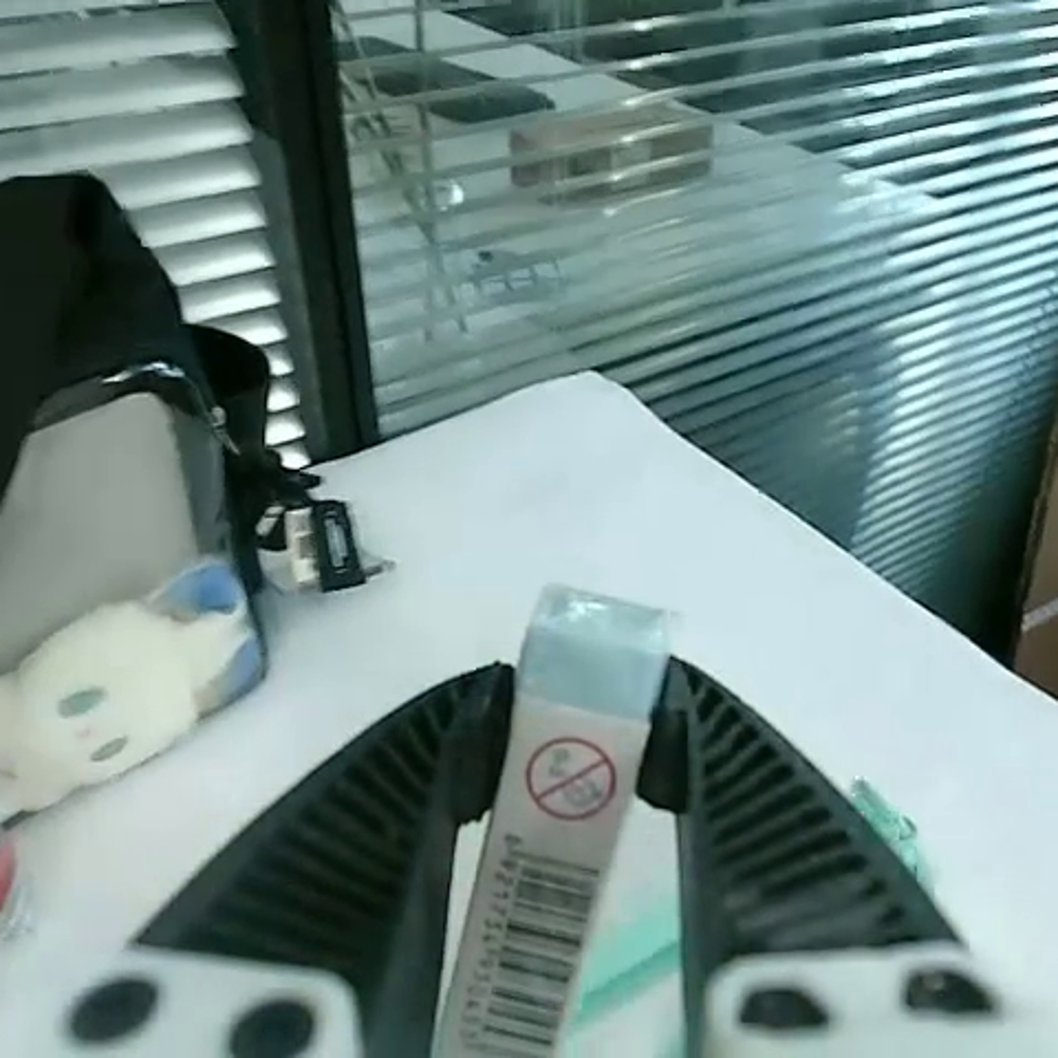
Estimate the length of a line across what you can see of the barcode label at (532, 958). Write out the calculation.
Actual size ≈ 1.1 cm
Opposite edges: (500, 951), (579, 969)
Apparent size = √((579 - 500)² + (969 - 951)²) = 81 px
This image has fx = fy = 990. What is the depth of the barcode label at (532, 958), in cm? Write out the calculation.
Depth = focal length × actual size / apparent size = 990 × 1.1 / 81 = 13.4 cm
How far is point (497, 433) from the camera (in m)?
0.603
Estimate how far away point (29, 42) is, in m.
0.453
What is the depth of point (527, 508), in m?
0.551
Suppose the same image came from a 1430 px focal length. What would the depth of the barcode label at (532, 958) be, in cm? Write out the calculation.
Depth = focal length × actual size / apparent size = 1430 × 1.1 / 81 = 19.4 cm
